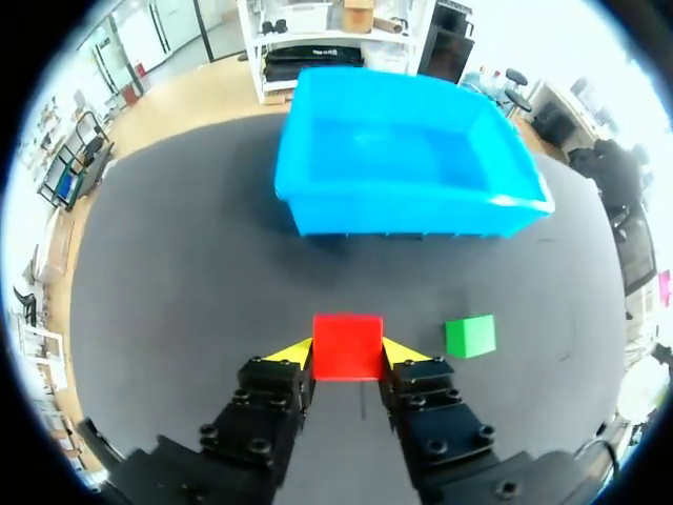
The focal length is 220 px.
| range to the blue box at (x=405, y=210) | 0.146 m |
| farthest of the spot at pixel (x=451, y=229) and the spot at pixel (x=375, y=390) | The spot at pixel (x=451, y=229) |
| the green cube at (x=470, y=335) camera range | 0.136 m |
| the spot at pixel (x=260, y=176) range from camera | 0.203 m |
